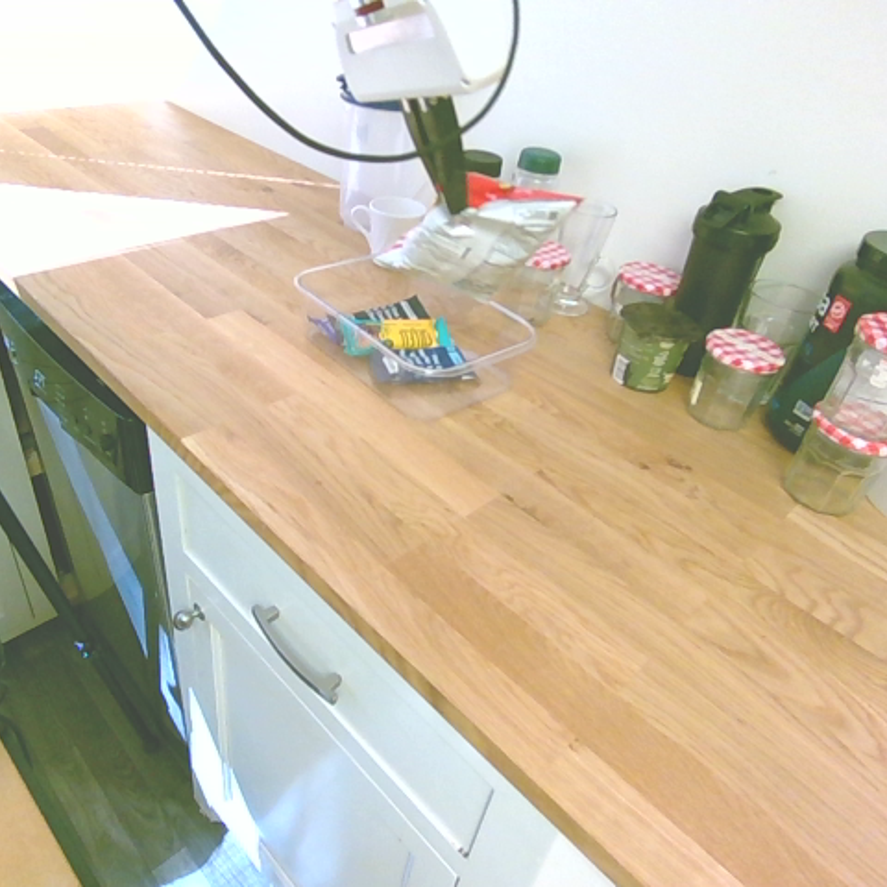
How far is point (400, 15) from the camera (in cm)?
51.6
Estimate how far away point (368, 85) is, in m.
0.608
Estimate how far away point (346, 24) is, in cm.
58.6
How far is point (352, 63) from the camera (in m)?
0.614
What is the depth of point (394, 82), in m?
0.567
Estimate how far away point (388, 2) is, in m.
0.495
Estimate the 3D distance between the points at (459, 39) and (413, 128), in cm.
12.6
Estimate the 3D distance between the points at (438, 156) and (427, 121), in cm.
2.8
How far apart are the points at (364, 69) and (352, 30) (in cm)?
3.0
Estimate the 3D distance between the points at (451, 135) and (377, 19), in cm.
10.0
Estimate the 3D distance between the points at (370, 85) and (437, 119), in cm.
8.0
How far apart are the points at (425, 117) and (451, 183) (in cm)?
5.8
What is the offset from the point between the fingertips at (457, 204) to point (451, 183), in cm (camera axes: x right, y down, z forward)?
-0.7, -1.0, -2.1
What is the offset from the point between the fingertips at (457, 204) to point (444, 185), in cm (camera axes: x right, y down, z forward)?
-1.3, -0.8, -2.3
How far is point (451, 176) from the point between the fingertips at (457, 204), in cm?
2.9
